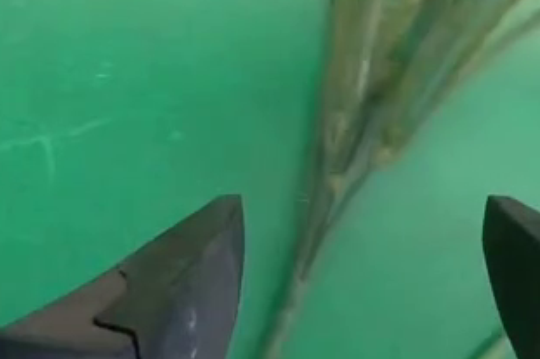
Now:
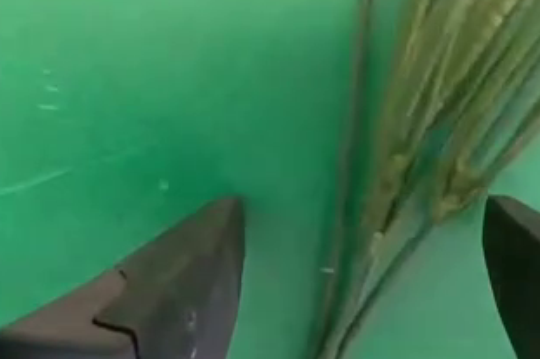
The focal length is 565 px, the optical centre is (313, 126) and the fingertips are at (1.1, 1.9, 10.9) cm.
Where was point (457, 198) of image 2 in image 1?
[390, 150]
